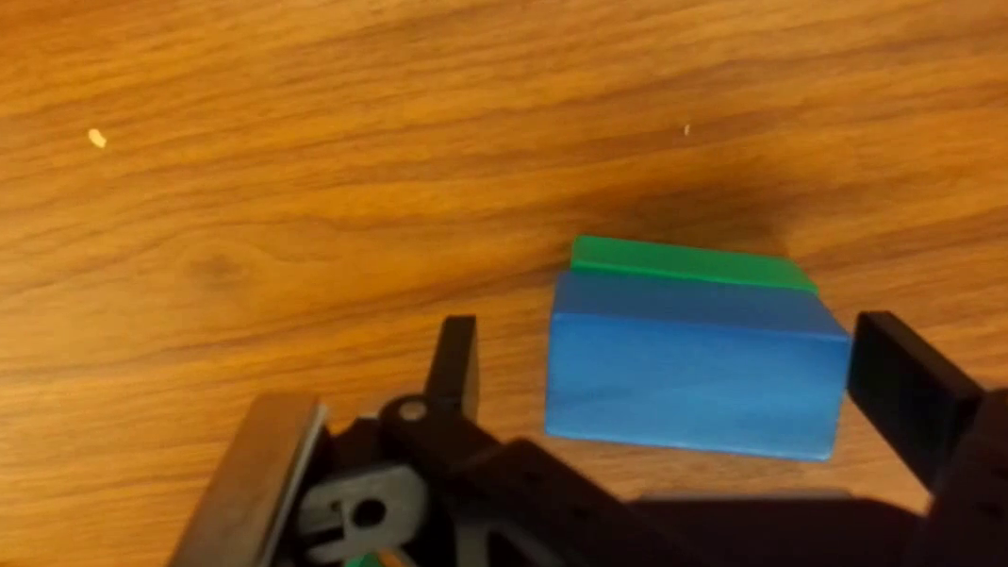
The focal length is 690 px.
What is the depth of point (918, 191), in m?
0.19
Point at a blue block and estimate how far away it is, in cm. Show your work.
Location: (698, 383)
Edges: (549, 351), (845, 378)
Apparent span = √((845 - 549)² + (378 - 351)²) = 297 px
Actual span ≈ 6.4 cm
Depth = focal length × actual span / apparent span = 690 × 6.4 / 297 = 14.9 cm
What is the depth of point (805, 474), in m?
0.22
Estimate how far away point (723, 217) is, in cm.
19.6
